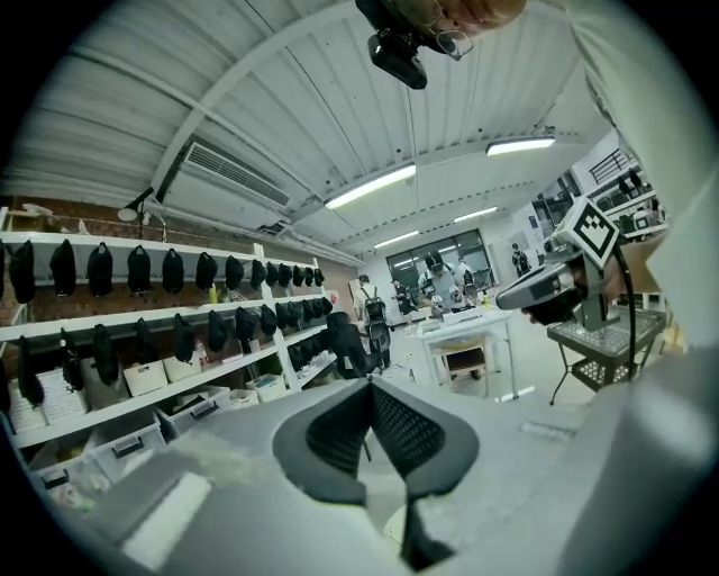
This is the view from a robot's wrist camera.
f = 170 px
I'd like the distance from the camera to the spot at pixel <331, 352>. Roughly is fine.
Its depth is about 226 cm.

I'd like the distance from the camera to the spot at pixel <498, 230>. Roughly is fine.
Its depth is about 405 cm.

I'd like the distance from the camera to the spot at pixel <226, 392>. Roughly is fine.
Its depth is about 79 cm.

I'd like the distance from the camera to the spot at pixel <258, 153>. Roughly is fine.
Its depth is about 125 cm.

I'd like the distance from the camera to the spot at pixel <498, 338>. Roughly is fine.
Its depth is about 120 cm.

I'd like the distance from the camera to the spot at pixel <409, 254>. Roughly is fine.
Its depth is about 478 cm.

